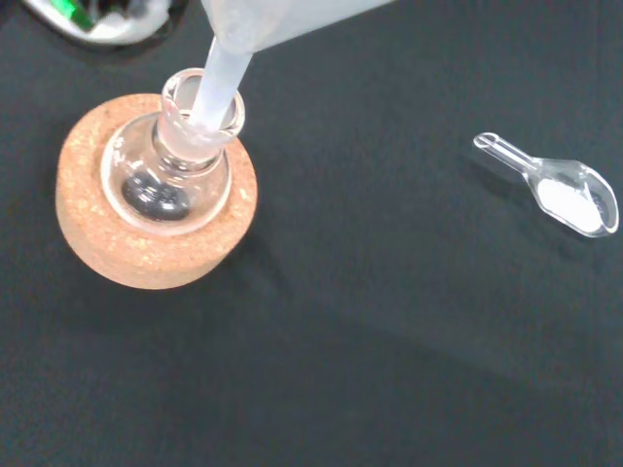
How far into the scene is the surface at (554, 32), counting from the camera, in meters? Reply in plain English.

The surface at (554, 32) sits 0.436 meters from the camera.

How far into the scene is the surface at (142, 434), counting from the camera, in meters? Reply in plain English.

The surface at (142, 434) sits 0.233 meters from the camera.

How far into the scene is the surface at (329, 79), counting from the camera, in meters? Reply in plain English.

The surface at (329, 79) sits 0.333 meters from the camera.

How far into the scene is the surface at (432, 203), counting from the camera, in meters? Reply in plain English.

The surface at (432, 203) sits 0.334 meters from the camera.

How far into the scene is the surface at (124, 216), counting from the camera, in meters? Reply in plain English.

The surface at (124, 216) sits 0.228 meters from the camera.

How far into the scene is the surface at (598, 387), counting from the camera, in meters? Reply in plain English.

The surface at (598, 387) sits 0.339 meters from the camera.

